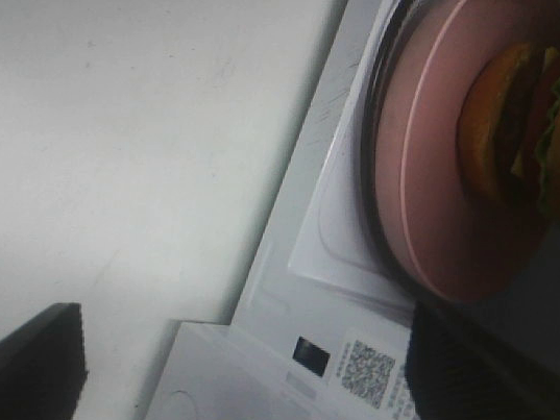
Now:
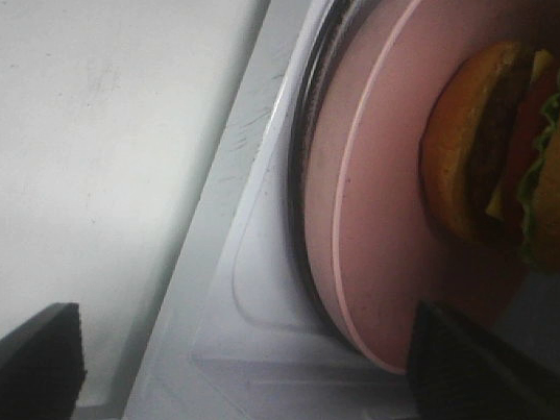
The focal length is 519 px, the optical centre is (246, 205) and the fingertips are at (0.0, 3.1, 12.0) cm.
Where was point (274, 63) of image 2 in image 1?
[350, 56]
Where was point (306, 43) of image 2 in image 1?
[374, 41]
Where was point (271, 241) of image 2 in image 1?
[346, 193]
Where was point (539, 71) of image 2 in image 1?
[549, 63]
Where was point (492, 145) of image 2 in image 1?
[514, 119]
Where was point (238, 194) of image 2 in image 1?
[324, 151]
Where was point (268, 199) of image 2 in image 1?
[345, 158]
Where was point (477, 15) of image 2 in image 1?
[500, 23]
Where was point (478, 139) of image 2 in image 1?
[503, 115]
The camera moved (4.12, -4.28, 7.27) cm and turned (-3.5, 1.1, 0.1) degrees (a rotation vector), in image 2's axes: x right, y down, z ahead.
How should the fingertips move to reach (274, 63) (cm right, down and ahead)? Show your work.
Same point in image 1: (350, 56)
Lens distortion: small
Corrected for the turn = (350, 56) rotated by (3.5, -1.1, -0.1) degrees = (341, 21)
Disparity in x = 341 - 274 = 67 px
Pixels from centre = 341 - 246 = 95 px
Depth = (focal length × move right - pixels from centre × move ahead) / disparity = (519 × 4.12 - 95 × 7.27) / 67 = (2138.28 - 690.65) / 67 = 1447.63 / 67 = 21.6 cm
Right of the camera = (x - centre x) × depth / focal length = (274 - 246) × 21.6 / 519 = 1.2 cm
Down from the camera = (y - centre y) × depth / focal length = (63 - 205) × 21.6 / 519 = -5.9 cm
From the fingertips = (right, down, depth) - fingertips = (1.2, -5.9, 21.6) - (0.0, 3.1, 12.0) = (1.2, -9.0, 9.6) cm
Is that point where the fingertips would close? no
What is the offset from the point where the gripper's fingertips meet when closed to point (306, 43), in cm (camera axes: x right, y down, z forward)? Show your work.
Same point in image 1: (374, 41)
Lens distortion: small
Corrected for the turn = (374, 41) rotated by (3.5, -1.1, -0.1) degrees = (366, 6)
Disparity in x = 366 - 306 = 60 px
Pixels from centre = 366 - 246 = 120 px
Depth = (focal length × move right - pixels from centre × move ahead) / disparity = (519 × 4.12 - 120 × 7.27) / 60 = (2138.28 - 872.4) / 60 = 1265.88 / 60 = 21.1 cm
Right of the camera = (x - centre x) × depth / focal length = (306 - 246) × 21.1 / 519 = 2.4 cm
Down from the camera = (y - centre y) × depth / focal length = (43 - 205) × 21.1 / 519 = -6.6 cm
From the fingertips = (right, down, depth) - fingertips = (2.4, -6.6, 21.1) - (0.0, 3.1, 12.0) = (2.4, -9.7, 9.1) cm
Is that point where the fingertips would close? no
